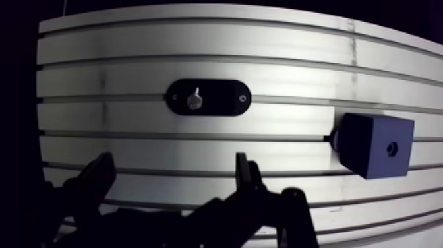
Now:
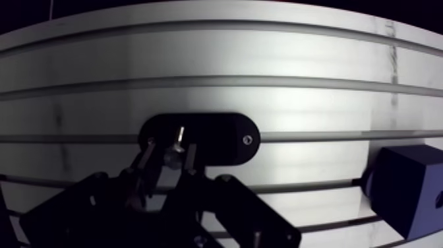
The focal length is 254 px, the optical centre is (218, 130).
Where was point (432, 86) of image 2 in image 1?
[389, 69]
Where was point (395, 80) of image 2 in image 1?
[355, 63]
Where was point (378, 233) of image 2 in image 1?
[348, 186]
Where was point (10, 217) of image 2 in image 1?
[44, 168]
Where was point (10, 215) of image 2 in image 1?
[44, 166]
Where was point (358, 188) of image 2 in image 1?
[328, 144]
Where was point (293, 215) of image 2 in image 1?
[276, 161]
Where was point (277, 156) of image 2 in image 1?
[263, 113]
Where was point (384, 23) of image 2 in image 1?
[346, 21]
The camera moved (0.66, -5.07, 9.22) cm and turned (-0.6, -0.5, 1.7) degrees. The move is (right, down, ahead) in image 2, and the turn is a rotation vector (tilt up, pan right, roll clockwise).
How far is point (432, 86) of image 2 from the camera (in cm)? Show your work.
Match in image 1: (389, 69)
Lens distortion: too large to triangulate
Depth by eye ≈ 21.5 cm
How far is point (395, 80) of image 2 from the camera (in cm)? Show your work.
Match in image 1: (355, 63)
Lens distortion: too large to triangulate
Depth by eye ≈ 21.4 cm
